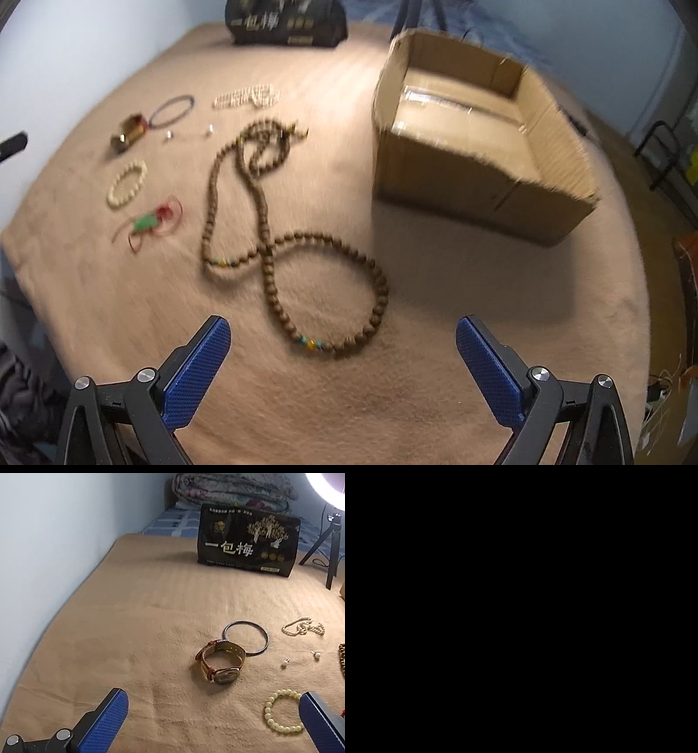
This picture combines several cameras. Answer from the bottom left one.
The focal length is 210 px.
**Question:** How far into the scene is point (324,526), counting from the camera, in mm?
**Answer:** approx. 1371 millimetres

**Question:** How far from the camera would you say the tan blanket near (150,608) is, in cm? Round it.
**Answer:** approx. 35 centimetres

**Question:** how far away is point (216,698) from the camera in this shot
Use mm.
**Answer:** approx. 221 millimetres

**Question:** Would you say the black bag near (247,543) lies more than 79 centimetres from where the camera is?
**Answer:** no

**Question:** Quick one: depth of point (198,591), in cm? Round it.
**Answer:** approx. 39 centimetres

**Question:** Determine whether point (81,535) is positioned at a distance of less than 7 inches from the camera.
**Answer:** no

